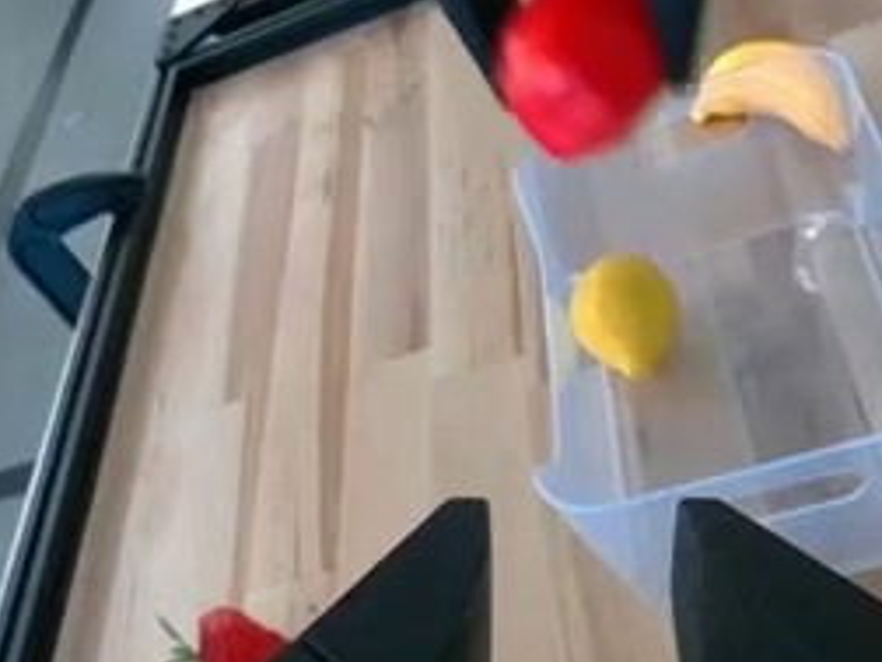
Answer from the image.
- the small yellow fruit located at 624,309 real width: 5 cm
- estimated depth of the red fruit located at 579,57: 34 cm
